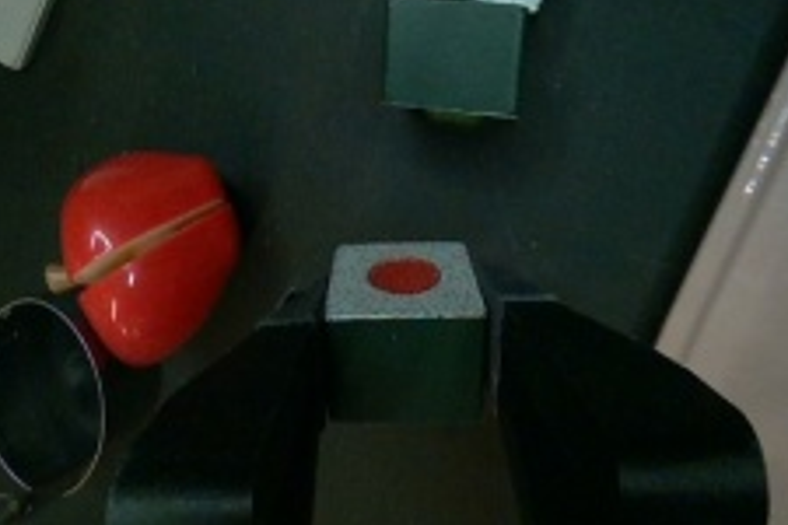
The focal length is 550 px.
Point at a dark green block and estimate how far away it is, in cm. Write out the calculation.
Pixel: (443, 54)
Opposite edges: (389, 51), (519, 62)
Apparent size = √((519 - 389)² + (62 - 51)²) = 130 px
Actual size ≈ 3.5 cm
Depth = focal length · actual size / apparent size = 550 · 3.5 / 130 = 14.8 cm
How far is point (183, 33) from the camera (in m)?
0.21
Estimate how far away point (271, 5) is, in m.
0.20
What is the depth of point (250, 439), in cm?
7.7
